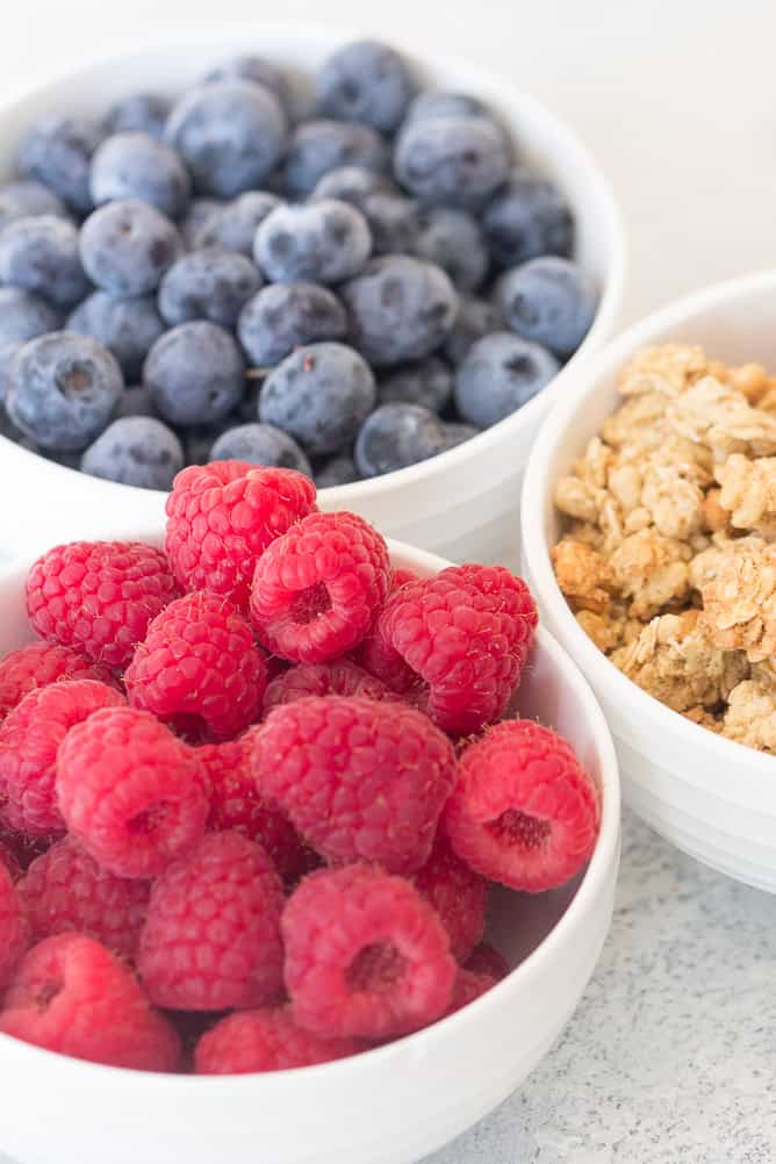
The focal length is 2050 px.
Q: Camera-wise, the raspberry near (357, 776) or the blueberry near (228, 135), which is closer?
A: the raspberry
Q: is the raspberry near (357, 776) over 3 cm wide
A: no
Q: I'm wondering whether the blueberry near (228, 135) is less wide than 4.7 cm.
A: yes
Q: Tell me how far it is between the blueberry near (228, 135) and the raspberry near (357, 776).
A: 148 mm
